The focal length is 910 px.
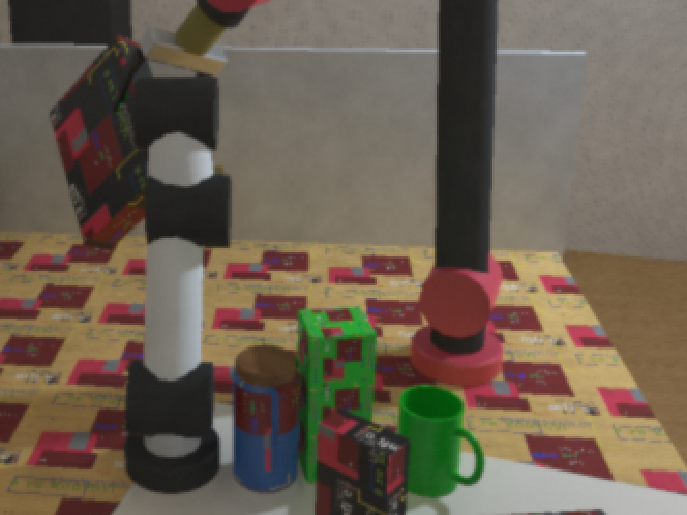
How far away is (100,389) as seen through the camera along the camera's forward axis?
4.051 feet

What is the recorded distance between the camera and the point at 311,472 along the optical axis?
3.547 feet

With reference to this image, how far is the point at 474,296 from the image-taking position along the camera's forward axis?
1.26 meters

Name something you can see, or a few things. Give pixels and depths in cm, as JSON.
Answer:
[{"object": "jar", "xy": [265, 418], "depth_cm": 101.9}, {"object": "box", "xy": [332, 373], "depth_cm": 103.5}]

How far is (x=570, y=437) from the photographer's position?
121.4cm

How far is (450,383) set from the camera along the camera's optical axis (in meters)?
1.30

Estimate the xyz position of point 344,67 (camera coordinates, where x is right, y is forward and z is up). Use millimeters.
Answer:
(1, 1605, 337)

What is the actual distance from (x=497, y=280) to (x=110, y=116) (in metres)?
0.62

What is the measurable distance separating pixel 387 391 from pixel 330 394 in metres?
0.25

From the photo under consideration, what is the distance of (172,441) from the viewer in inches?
41.18

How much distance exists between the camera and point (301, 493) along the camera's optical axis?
1071mm

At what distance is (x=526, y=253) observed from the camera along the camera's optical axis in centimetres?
174.4

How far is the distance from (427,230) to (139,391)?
833mm

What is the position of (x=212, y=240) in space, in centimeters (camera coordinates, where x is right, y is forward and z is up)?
(-14.9, 102.7, 1.9)
